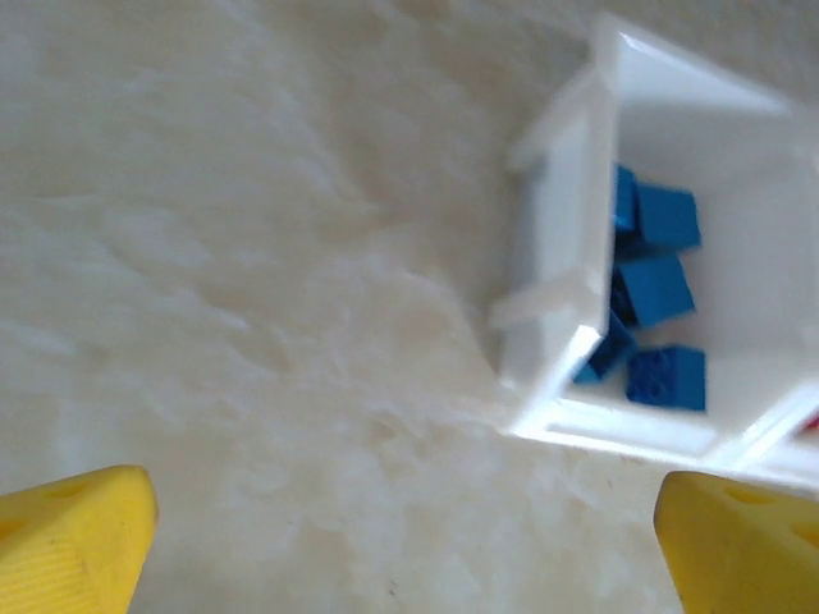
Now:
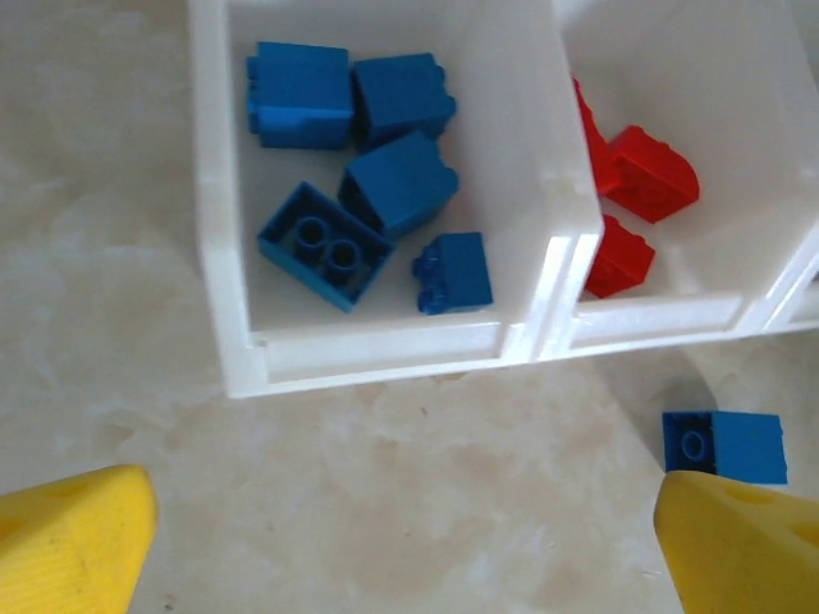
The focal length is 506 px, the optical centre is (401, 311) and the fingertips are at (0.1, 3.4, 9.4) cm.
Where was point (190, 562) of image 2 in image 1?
[414, 558]
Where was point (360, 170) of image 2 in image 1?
[631, 275]
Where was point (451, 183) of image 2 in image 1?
[688, 304]
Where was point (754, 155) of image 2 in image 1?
out of view
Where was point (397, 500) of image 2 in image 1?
[577, 555]
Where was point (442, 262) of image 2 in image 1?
[674, 368]
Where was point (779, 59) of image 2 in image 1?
out of view
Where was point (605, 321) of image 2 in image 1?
[807, 459]
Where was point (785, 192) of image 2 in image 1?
out of view
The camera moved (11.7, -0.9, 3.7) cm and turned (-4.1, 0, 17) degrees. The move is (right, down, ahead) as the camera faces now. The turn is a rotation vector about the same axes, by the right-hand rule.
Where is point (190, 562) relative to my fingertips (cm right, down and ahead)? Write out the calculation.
Match in image 1: (414, 558)
Lens distortion: small
Without the rotation = (414, 558) rotated by (4.1, 0, -17) degrees = (478, 501)
Disparity in x = 478 − 190 = 288 px
Pixels from centre = 478 − 401 = 77 px
Depth = (focal length × move right − pixels from centre × move ahead) / disparity = (506 × 11.7 − 77 × 3.7) / 288 = (5920.2 − 284.9) / 288 = 5635.3 / 288 = 19.6 cm
Right of the camera ≈ -8.3 cm
Down from the camera ≈ 9.9 cm
From the fingertips = (right, down, depth) − fingertips = (-8.3, 9.9, 19.6) − (0.1, 3.4, 9.4) = (-8.4, 6.5, 10.2) cm
Would the fingertips close on that exact spot? no
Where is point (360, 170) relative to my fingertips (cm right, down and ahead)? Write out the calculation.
Match in image 1: (631, 275)
Lens distortion: small
Without the rotation = (631, 275) rotated by (4.1, 0, -17) degrees = (608, 172)
Disparity in x = 608 − 360 = 248 px
Pixels from centre = 608 − 401 = 207 px
Depth = (focal length × move right − pixels from centre × move ahead) / disparity = (506 × 11.7 − 207 × 3.7) / 248 = (5920.2 − 765.9) / 248 = 5154.3 / 248 = 20.8 cm
Right of the camera = (x − centre x) × depth / focal length = (360 − 401) × 20.8 / 506 = -1.7 cm
Down from the camera = (y − centre y) × depth / focal length = (170 − 311) × 20.8 / 506 = -5.8 cm
From the fingertips = (right, down, depth) − fingertips = (-1.7, -5.8, 20.8) − (0.1, 3.4, 9.4) = (-1.8, -9.2, 11.4) cm
Would the fingertips close on that exact spot? no
